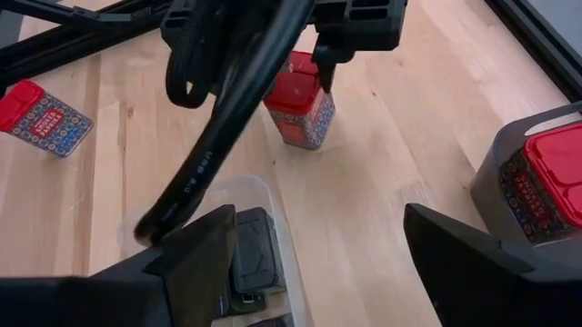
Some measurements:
finger-to-dark grey bin at (493, 186) gap = 17.8 cm
side offset from the gripper to the red-topped tin at (564, 168) = right: 16.1 cm
